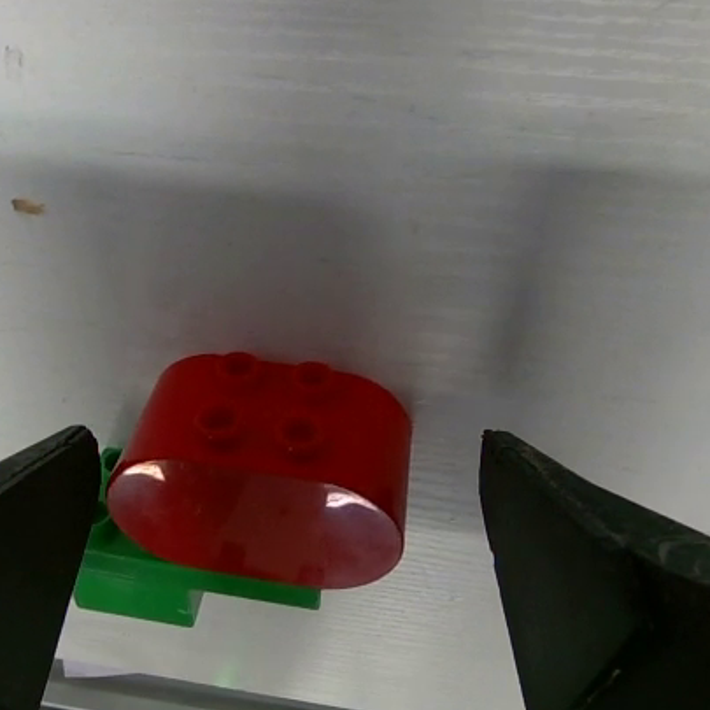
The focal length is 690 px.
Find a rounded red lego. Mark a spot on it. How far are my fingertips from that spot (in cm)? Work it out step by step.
Where the fingertips would meet: at (286, 445), depth ~ 14.9 cm
Rounded red lego: at (263, 470), depth ~ 13.3 cm
Forward = object depth - fingertip depth = 13.3 - 14.9 = -1.6 cm
Right of the fingertips ~ -0.4 cm
Down from the fingertips ~ 0.3 cm
Distance = sqrt(forward**2 + right**2 + down**2) = sqrt((-1.6)**2 + (-0.4)**2 + 0.3**2) = 1.7 cm
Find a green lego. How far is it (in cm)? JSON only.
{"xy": [123, 581], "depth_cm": 16.7}
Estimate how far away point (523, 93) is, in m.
0.109
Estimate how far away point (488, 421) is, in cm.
15.7
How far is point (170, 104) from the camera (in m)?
0.120
